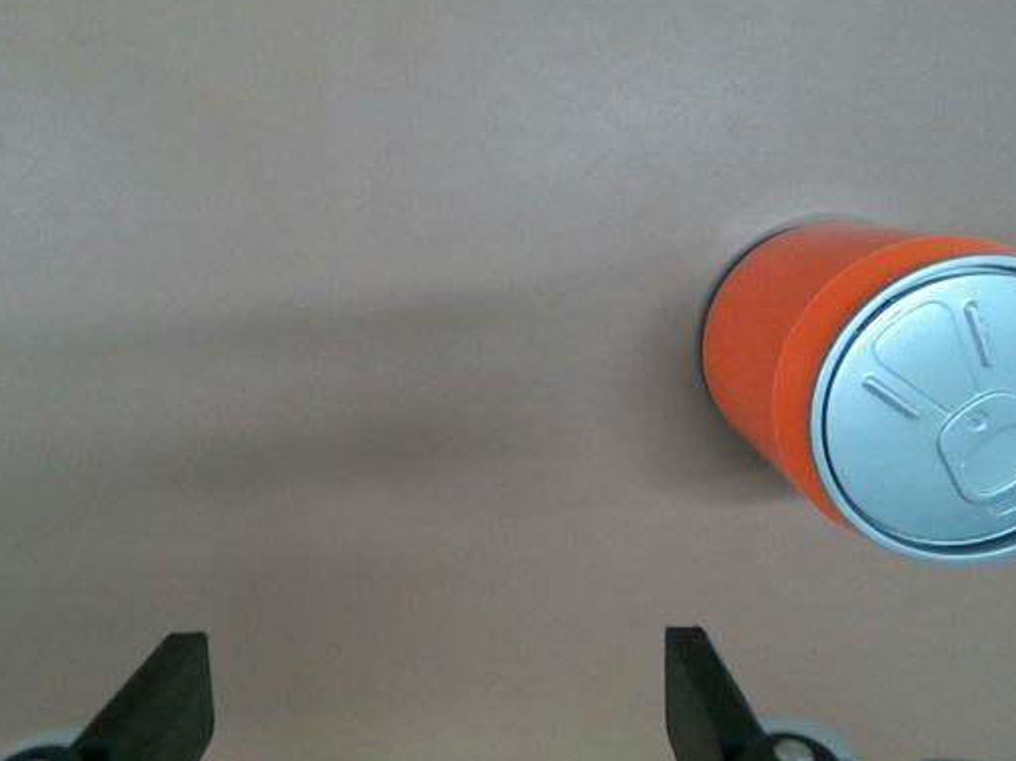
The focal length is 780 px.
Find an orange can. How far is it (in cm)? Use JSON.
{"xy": [927, 380], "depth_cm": 39.3}
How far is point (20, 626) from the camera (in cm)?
66.6
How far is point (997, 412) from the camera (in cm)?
39.4
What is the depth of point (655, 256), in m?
0.587
